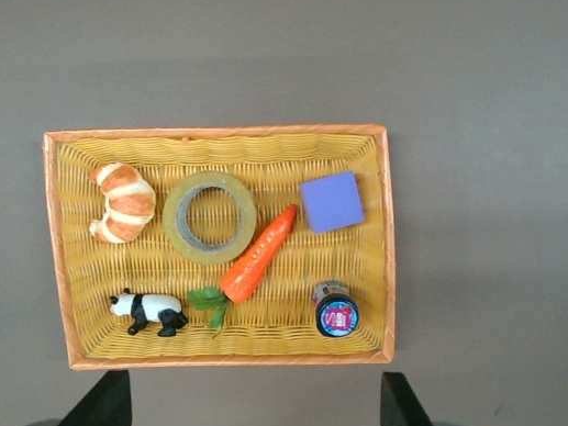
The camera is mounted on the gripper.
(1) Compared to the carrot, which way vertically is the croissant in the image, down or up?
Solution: Up.
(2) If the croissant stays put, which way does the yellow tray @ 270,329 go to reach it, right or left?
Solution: Left.
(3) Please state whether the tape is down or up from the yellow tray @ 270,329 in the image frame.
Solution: Up.
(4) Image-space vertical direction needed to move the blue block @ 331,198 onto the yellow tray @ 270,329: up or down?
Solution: Down.
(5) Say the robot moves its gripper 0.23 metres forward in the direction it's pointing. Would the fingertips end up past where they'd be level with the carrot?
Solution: No.
